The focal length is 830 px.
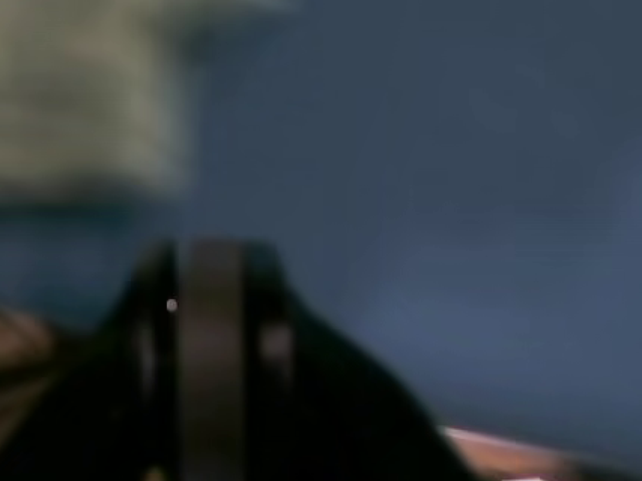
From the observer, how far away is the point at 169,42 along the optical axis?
20.2cm

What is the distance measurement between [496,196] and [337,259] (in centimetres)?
3.9

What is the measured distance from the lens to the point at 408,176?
199 millimetres

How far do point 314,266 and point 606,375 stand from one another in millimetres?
70

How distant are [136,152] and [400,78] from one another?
2.53 inches

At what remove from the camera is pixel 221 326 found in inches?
3.57

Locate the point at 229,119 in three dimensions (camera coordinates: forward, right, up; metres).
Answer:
(0.205, -0.023, 0.029)

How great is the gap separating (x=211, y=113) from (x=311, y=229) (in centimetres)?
3.8

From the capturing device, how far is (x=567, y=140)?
0.20 metres

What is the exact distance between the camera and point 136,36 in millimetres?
200

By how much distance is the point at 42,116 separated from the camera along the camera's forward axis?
0.654 feet

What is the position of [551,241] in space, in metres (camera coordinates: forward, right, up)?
(0.195, 0.051, -0.001)

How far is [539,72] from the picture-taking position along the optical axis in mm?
197

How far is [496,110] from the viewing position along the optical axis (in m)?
0.20

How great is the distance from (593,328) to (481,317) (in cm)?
2.4

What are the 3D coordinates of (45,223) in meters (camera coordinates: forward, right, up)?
(0.211, -0.072, 0.004)

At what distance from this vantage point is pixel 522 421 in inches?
7.61
